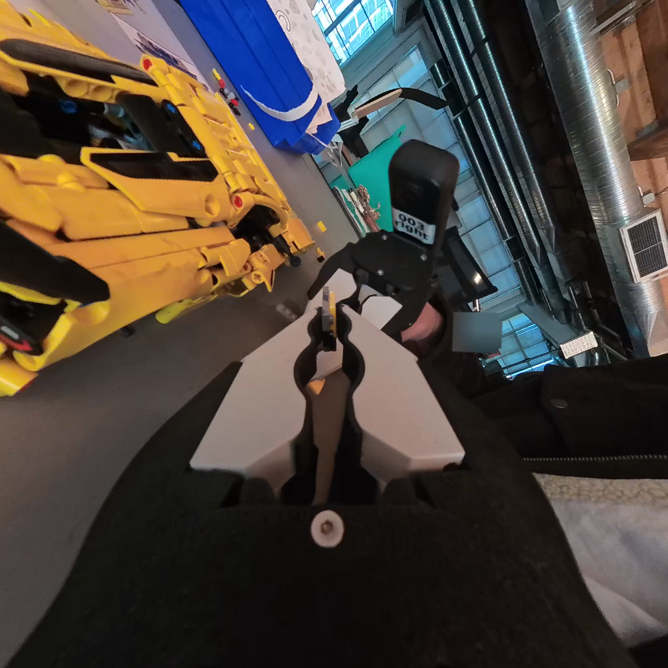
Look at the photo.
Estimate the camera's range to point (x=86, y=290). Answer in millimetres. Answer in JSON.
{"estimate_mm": 68}

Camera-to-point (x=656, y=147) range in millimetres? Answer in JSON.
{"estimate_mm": 2579}

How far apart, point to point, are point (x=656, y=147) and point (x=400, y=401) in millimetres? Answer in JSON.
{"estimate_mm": 4236}

